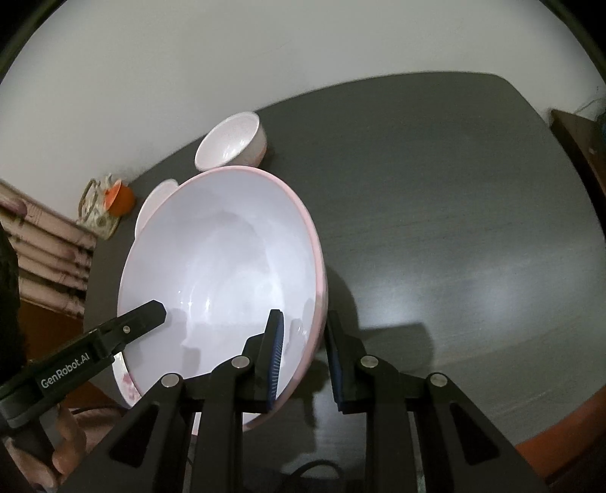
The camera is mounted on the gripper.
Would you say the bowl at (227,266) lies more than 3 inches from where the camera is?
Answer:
Yes
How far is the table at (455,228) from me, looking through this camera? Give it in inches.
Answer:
Close to 8.1 inches.
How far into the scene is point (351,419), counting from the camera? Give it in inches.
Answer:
Roughly 7.2 inches from the viewpoint.
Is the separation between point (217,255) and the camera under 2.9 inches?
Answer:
No
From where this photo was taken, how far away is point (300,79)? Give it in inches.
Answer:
Roughly 13.4 inches.
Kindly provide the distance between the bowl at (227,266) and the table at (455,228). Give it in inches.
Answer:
8.8 inches
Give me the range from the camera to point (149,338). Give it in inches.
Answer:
Approximately 5.3 inches.
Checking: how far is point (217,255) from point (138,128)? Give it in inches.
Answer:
That's roughly 19.2 inches.
